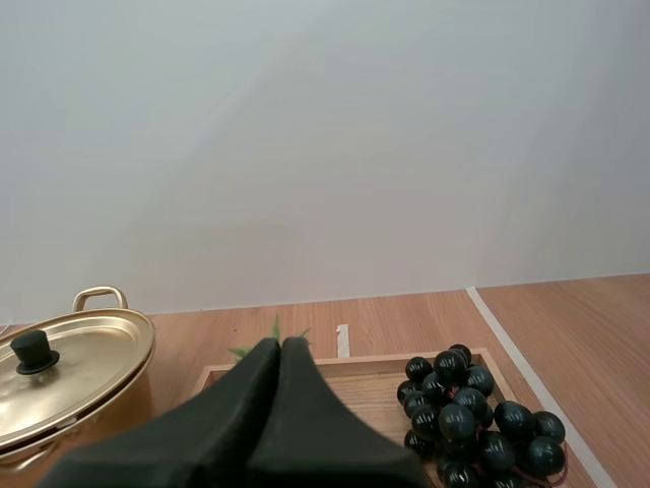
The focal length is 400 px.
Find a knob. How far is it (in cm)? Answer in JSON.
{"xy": [30, 346], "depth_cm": 29.4}
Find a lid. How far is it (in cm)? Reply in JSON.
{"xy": [64, 363], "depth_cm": 30.7}
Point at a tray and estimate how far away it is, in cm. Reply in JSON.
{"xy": [364, 383], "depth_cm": 35.0}
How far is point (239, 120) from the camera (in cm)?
42.7
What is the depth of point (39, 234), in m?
0.484
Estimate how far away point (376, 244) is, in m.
0.485
